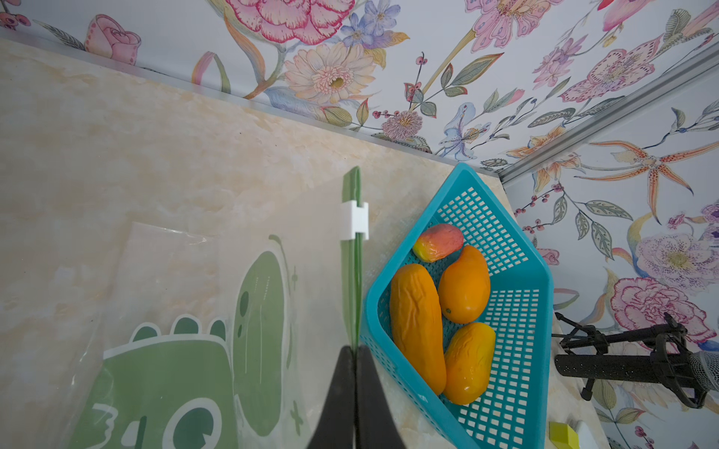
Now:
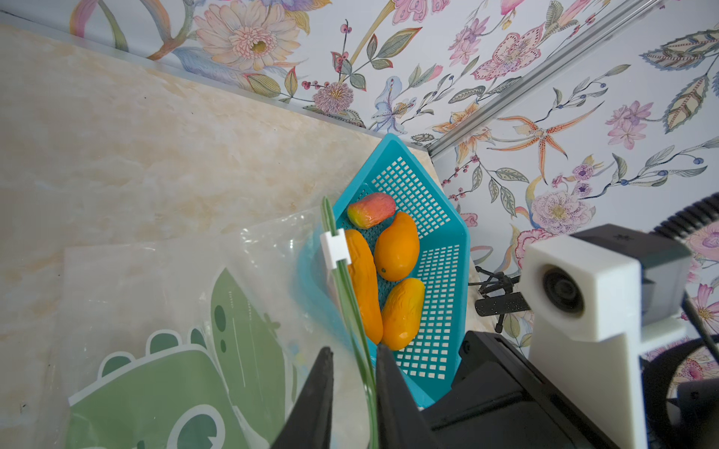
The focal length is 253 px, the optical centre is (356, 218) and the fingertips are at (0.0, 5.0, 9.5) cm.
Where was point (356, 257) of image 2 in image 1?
[421, 296]
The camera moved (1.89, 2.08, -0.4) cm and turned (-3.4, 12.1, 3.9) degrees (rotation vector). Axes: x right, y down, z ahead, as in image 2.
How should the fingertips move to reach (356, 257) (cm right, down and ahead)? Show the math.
Match in image 1: (421, 296)
Lens distortion: small, but non-square pixels can throw off triangulation
Depth ≈ 34.7 cm
Right of the camera ≈ 0.1 cm
Down from the camera ≈ 5.0 cm
Offset = (right, down, depth) - fingertips = (0.1, 5.0, 34.7) - (0.0, 5.0, 9.5) = (0.1, 0.0, 25.2) cm
Between the fingers? no
